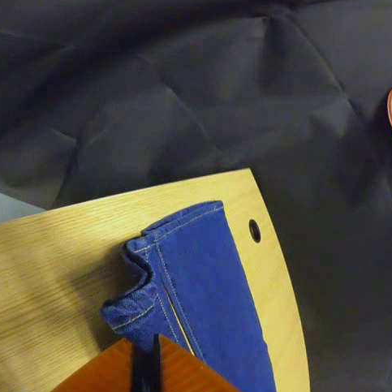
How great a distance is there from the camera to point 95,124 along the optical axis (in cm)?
75.3

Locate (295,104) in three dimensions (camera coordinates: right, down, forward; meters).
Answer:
(0.265, -0.274, 0.610)

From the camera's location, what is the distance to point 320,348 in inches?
26.68

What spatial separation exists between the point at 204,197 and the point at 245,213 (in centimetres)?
17.4

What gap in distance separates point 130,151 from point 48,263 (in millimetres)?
663

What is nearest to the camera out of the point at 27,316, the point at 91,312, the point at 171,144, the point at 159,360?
the point at 159,360

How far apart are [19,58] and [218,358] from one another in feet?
2.414

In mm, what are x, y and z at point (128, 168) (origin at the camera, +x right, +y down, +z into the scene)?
(-222, -107, 834)

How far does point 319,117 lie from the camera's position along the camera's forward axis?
23.26 inches

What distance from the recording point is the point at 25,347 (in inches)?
5.23

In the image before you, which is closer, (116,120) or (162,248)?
(162,248)

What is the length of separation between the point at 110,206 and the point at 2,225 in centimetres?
12.3

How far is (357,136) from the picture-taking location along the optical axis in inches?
21.27

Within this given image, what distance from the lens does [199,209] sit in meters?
0.410

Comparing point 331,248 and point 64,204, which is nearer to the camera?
point 331,248

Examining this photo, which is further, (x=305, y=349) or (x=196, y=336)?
(x=305, y=349)

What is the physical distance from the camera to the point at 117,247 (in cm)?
25.5

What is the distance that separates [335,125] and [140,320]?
651mm

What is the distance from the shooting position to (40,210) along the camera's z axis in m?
0.998

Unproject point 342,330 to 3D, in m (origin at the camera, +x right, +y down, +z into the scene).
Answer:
(0.492, 0.451, 0.628)

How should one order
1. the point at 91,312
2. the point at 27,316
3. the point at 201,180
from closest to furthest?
the point at 27,316 → the point at 91,312 → the point at 201,180

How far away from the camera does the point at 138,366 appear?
0.091 meters

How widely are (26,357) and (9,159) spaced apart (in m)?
0.898
